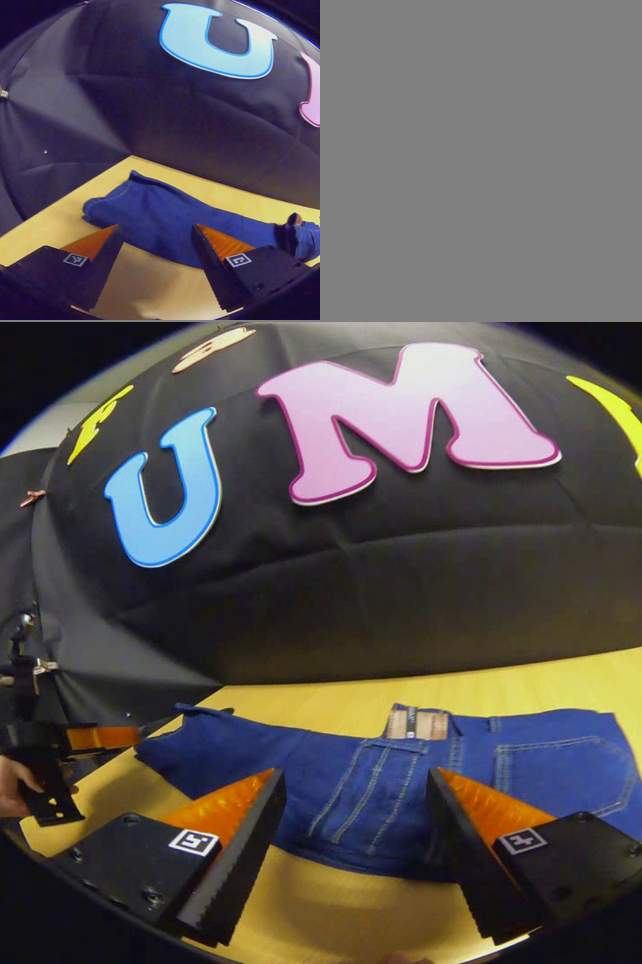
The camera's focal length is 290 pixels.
Prompt: What distance is pixel 474,657 from the camera at? In cm, please. Answer in a sentence.
Response: The camera is separated from pixel 474,657 by 38.9 cm.

Prompt: Is pixel 324,605 more in the foreground than the back pocket near 564,768?
Response: no

Prompt: What's the camera's distance to pixel 192,677? In cm, please. Answer in a sentence.
Response: The distance between the lens and pixel 192,677 is 69.0 cm.

Prompt: How much farther than pixel 365,755 is pixel 250,711 from the camera? In cm, please. Answer in a sentence.
Response: Along the optical axis, pixel 250,711 lies beyond pixel 365,755 by 26.3 cm.

Prompt: What's the length of the vector from the back pocket near 564,768 to pixel 192,677? In cm, please. Answer in a sentence.
Response: Between the back pocket near 564,768 and pixel 192,677, the distance is 76.2 cm.

